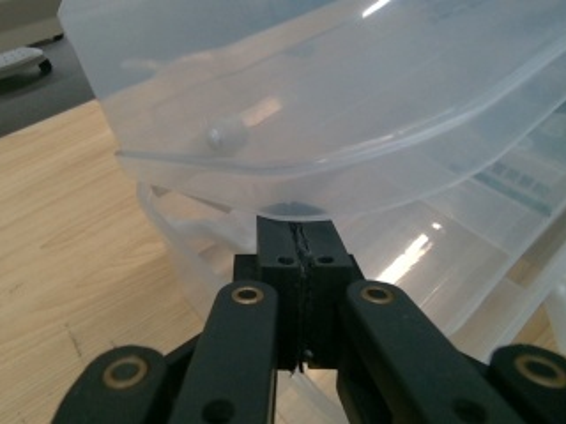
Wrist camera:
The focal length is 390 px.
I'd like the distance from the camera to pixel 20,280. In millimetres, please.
293 mm.
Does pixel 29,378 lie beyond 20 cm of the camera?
Yes.
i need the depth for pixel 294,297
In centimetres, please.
7.7 cm.
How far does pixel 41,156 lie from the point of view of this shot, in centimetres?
37.6 cm.
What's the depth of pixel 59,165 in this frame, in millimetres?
368 mm.
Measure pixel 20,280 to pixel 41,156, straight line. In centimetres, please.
14.5 cm.
